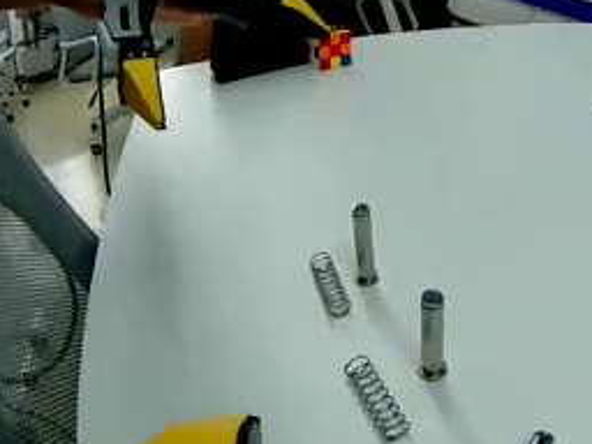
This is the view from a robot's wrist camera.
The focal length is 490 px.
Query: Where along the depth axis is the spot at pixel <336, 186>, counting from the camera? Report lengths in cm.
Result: 43.8 centimeters
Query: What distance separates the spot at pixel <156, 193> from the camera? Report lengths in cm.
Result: 47.3 centimeters
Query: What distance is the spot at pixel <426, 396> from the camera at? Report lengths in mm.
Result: 244 millimeters
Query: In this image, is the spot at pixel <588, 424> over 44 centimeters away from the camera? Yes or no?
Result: No
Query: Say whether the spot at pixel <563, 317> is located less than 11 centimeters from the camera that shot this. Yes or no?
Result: No
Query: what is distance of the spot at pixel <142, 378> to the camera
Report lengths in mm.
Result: 286 millimeters
